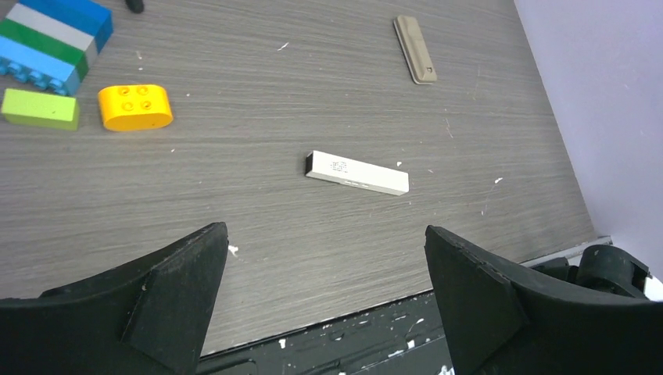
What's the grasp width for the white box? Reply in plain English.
I'd put it at 0.034 meters.
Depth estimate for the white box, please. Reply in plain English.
Depth: 0.433 meters.
